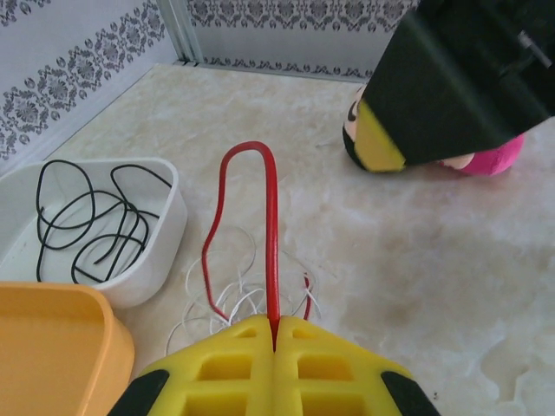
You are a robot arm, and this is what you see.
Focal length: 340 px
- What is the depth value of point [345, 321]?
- ~29.2 centimeters
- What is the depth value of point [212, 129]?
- ~50.6 centimeters
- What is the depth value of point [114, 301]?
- ~29.9 centimeters
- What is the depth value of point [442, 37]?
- ~12.2 centimeters
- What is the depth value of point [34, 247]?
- ~40.6 centimeters
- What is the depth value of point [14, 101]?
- ~47.7 centimeters
